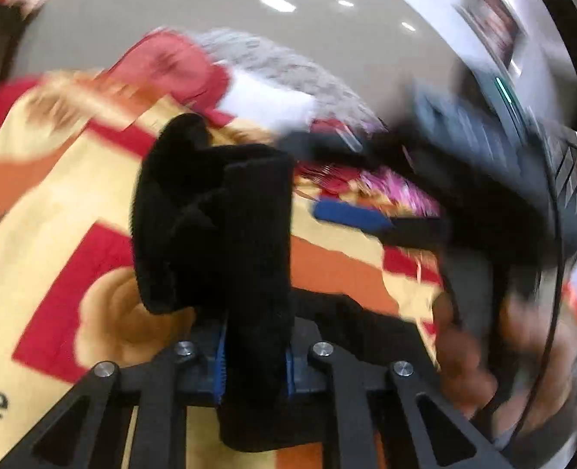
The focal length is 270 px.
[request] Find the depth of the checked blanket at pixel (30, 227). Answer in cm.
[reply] 14.2
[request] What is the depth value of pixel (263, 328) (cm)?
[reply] 8.2
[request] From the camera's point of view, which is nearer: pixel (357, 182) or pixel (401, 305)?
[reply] pixel (401, 305)
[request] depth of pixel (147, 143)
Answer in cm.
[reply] 27.7
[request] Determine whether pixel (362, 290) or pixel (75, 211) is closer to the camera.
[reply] pixel (75, 211)
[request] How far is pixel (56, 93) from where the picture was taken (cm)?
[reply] 33.3
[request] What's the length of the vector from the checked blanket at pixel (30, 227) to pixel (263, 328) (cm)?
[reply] 21.5
